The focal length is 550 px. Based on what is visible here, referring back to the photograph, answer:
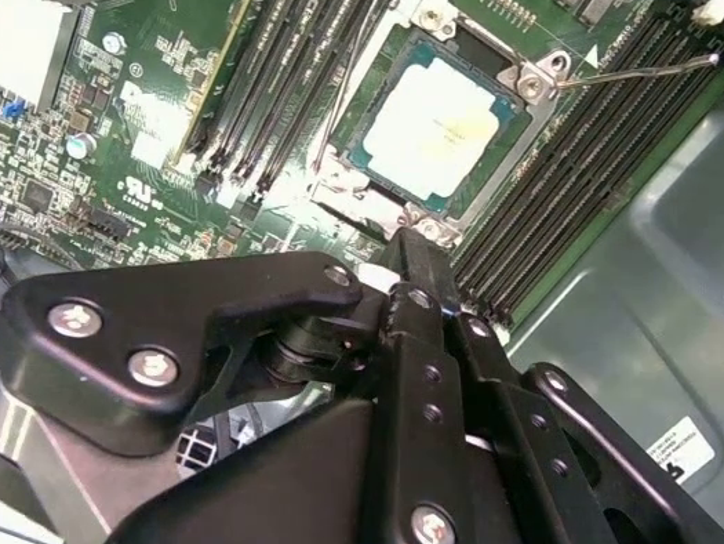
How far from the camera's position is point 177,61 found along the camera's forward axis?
0.217m

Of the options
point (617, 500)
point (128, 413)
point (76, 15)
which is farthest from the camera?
point (76, 15)

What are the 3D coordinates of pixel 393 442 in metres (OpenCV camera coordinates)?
(0.004, 0.023, 0.072)

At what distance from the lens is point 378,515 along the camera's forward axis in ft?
0.202

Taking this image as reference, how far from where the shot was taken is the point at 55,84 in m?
0.220

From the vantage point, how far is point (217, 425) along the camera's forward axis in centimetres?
23.7

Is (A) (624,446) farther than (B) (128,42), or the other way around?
(B) (128,42)

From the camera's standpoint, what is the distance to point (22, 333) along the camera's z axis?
0.065 meters

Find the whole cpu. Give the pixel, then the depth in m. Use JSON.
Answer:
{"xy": [440, 129], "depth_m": 0.217}

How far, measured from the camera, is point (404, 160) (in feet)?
0.732

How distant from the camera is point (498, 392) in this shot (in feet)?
0.321

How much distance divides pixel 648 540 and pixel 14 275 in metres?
0.279

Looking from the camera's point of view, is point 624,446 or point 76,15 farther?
point 76,15

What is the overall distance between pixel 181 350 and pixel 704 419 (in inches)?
5.95

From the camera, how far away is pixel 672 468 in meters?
0.155

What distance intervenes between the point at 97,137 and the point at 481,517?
222mm

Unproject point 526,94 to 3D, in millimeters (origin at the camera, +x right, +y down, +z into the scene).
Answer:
(64, -69, 213)
